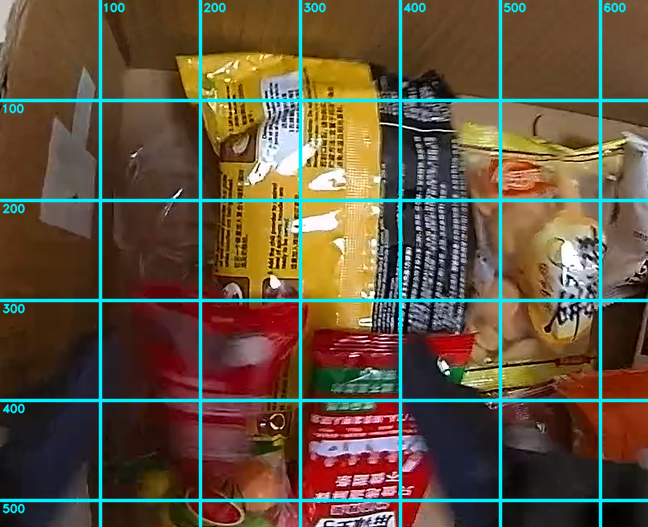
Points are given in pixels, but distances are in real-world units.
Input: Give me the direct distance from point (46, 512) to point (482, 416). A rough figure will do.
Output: 8 cm
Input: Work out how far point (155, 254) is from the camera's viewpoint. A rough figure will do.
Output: 19 cm
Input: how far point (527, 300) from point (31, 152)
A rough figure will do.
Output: 19 cm
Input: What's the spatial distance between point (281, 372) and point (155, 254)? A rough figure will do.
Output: 7 cm
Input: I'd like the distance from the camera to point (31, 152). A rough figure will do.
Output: 10 cm
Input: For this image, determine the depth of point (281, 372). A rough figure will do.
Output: 16 cm
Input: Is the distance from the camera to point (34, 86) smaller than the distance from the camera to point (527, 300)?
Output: Yep
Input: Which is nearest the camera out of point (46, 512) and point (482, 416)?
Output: Point (46, 512)
